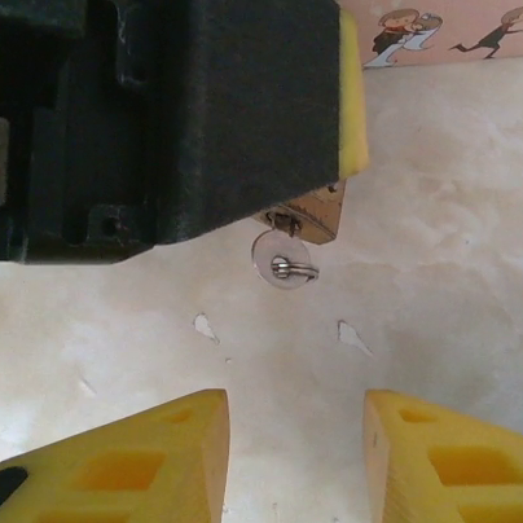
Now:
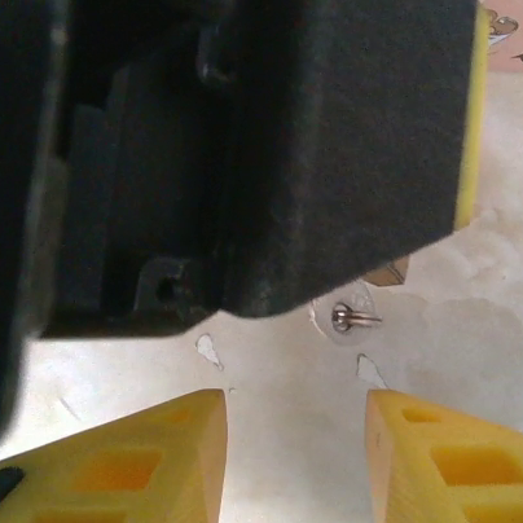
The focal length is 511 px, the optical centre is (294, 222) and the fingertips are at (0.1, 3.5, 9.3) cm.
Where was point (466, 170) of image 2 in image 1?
[345, 131]
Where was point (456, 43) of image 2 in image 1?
[323, 41]
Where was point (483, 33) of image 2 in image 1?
[351, 31]
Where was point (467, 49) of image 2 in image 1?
[335, 45]
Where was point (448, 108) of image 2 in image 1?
[322, 87]
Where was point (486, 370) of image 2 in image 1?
[459, 326]
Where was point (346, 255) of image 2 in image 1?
[241, 197]
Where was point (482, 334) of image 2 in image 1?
[451, 294]
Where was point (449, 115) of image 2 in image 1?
[323, 93]
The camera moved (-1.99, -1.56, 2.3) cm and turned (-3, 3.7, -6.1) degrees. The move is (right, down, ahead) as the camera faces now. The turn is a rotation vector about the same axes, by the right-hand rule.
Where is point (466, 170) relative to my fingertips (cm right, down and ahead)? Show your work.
Match in image 1: (345, 131)
Lens distortion: small
Corrected for the turn = (345, 131) rotated by (3, -3.7, 6.1) degrees = (323, 108)
Disparity in x = 323 − 466 = -143 px
Pixels from centre = 323 − 294 = 29 px
Depth = (focal length × move right − pixels from centre × move ahead) ÷ disparity = (511 × (-1.99) − 29 × 2.3) ÷ (-143) = (-1016.89 − 66.7) ÷ (-143) = -1083.59 ÷ (-143) = 7.6 cm
Right of the camera = (x − centre x) × depth ÷ focal length = (466 − 294) × 7.6 ÷ 511 = 2.6 cm
Down from the camera = (y − centre y) × depth ÷ focal length = (170 − 222) × 7.6 ÷ 511 = -0.8 cm
Offset = (right, down, depth) − fingertips = (2.6, -0.8, 7.6) − (0.1, 3.5, 9.3) = (2.5, -4.3, -1.7) cm
Between the fingers? no
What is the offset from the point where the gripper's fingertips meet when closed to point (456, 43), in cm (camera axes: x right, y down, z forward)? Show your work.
Match in image 1: (323, 41)
Lens distortion: small
Corrected for the turn = (323, 41) rotated by (3, -3.7, 6.1) degrees = (311, 13)
Disparity in x = 311 − 456 = -145 px
Pixels from centre = 311 − 294 = 17 px
Depth = (focal length × move right − pixels from centre × move ahead) ÷ disparity = (511 × (-1.99) − 17 × 2.3) ÷ (-145) = (-1016.89 − 39.1) ÷ (-145) = -1055.99 ÷ (-145) = 7.3 cm
Right of the camera = (x − centre x) × depth ÷ focal length = (456 − 294) × 7.3 ÷ 511 = 2.3 cm
Down from the camera = (y − centre y) × depth ÷ focal length = (43 − 222) × 7.3 ÷ 511 = -2.6 cm
Offset = (right, down, depth) − fingertips = (2.3, -2.6, 7.3) − (0.1, 3.5, 9.3) = (2.2, -6.1, -2.0) cm
Between the fingers? no
